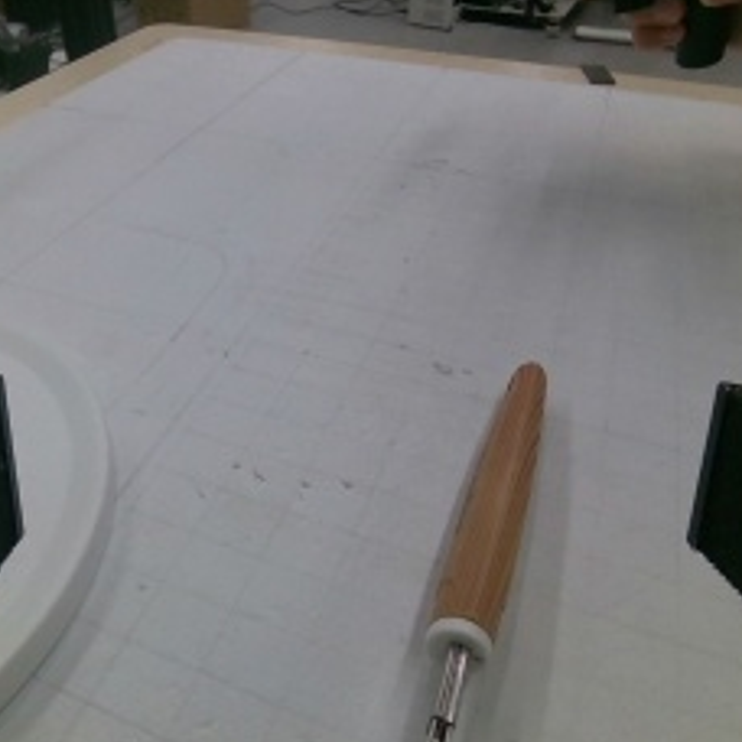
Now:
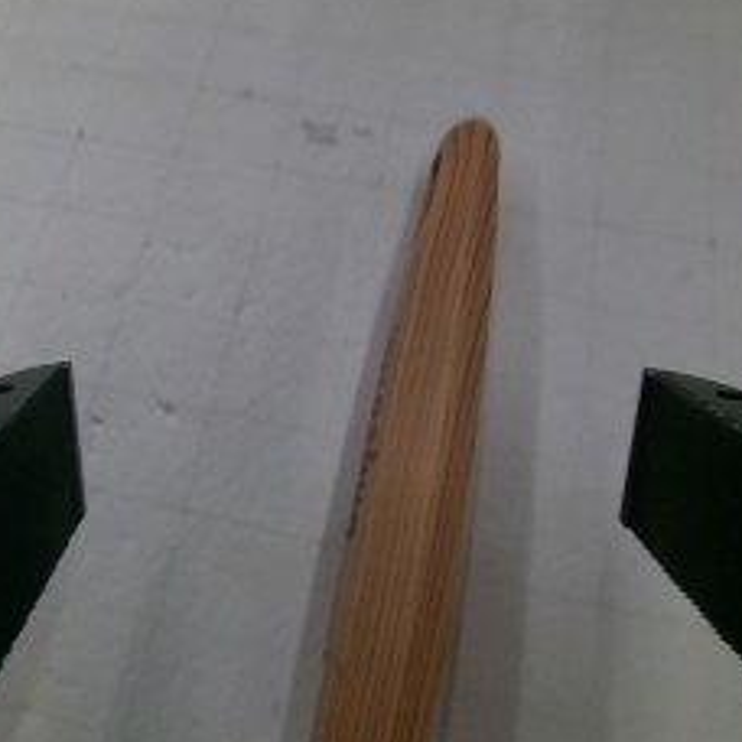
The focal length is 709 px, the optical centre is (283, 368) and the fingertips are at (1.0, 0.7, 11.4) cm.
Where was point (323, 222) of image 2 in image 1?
[443, 410]
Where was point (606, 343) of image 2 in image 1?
[611, 489]
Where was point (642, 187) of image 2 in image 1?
[635, 416]
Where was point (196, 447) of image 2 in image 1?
[363, 504]
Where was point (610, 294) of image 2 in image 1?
[613, 466]
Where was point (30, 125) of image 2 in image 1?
[278, 344]
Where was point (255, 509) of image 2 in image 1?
[396, 537]
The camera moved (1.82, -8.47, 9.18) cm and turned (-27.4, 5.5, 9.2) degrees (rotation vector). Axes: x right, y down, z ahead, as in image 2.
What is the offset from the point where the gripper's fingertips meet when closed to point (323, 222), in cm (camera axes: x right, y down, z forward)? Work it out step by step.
Match in image 1: (443, 410)
Lens distortion: small
With the camera's turn undone = (443, 410) rotated by (27.4, -5.5, -9.2) degrees = (360, 32)
Disparity in y = 32 - 222 = -190 px
Pixels from centre = 32 - 368 = -336 px
Depth = (focal length × move down - pixels from centre × move ahead) / disparity = (709 × (-8.47) - (-336) × 9.18) / (-190) = (-6005.23 - (-3084.48)) / (-190) = -2920.75 / (-190) = 15.4 cm
Right of the camera = (x - centre x) × depth / focal length = (323 - 283) × 15.4 / 709 = 0.9 cm
Down from the camera = (y - centre y) × depth / focal length = (222 - 368) × 15.4 / 709 = -3.2 cm
From the fingertips = (right, down, depth) - fingertips = (0.9, -3.2, 15.4) - (1.0, 0.7, 11.4) = (-0.1, -3.9, 4.0) cm
Between the fingers? no
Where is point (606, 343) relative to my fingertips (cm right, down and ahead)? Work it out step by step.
Match in image 1: (611, 489)
Lens distortion: small
With the camera's turn undone = (611, 489) rotated by (27.4, -5.5, -9.2) degrees = (532, 94)
Disparity in y = 94 - 343 = -249 px
Pixels from centre = 94 - 368 = -274 px
Depth = (focal length × move down - pixels from centre × move ahead) / disparity = (709 × (-8.47) - (-274) × 9.18) / (-249) = (-6005.23 - (-2515.32)) / (-249) = -3489.91 / (-249) = 14.0 cm
Right of the camera = (x - centre x) × depth / focal length = (606 - 283) × 14.0 / 709 = 6.4 cm
Down from the camera = (y - centre y) × depth / focal length = (343 - 368) × 14.0 / 709 = -0.5 cm
From the fingertips = (right, down, depth) - fingertips = (6.4, -0.5, 14.0) - (1.0, 0.7, 11.4) = (5.4, -1.2, 2.6) cm
Between the fingers? no
